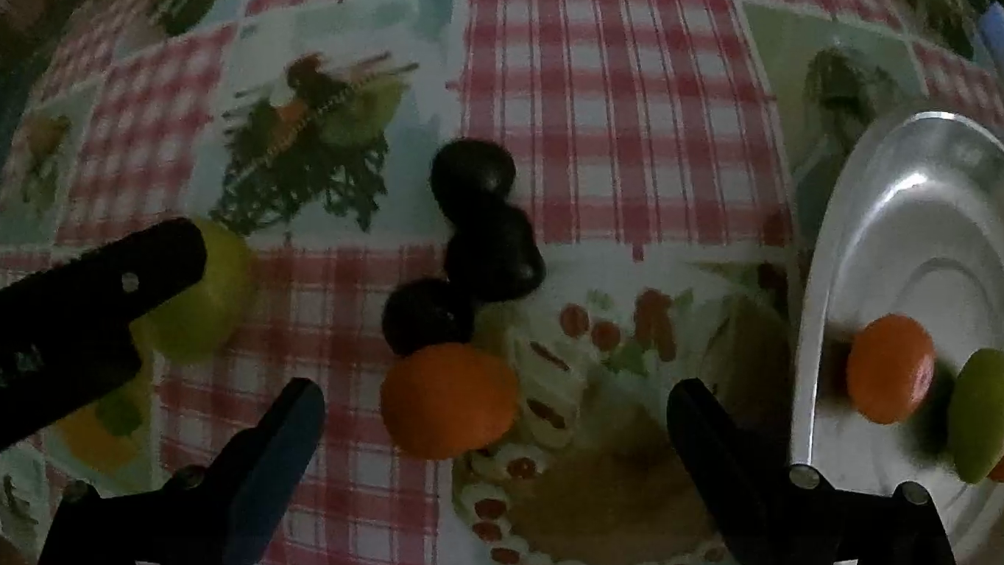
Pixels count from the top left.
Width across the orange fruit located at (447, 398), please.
I'd put it at 36 mm.

